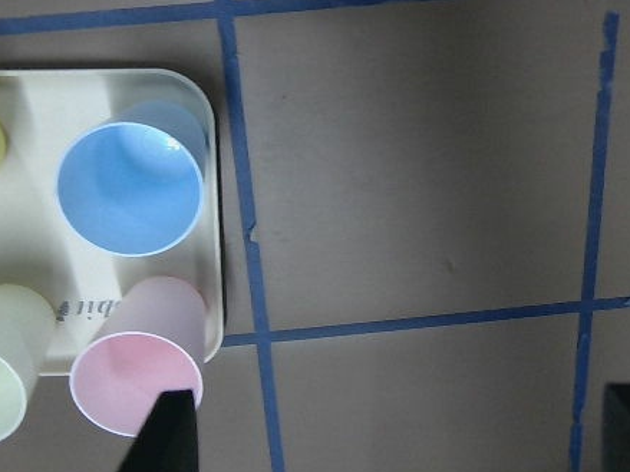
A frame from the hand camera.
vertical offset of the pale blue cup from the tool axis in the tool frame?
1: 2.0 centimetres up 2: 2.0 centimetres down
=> 1
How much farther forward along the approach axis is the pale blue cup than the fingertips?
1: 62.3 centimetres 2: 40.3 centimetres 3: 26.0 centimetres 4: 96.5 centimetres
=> 3
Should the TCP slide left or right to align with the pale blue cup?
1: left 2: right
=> 1
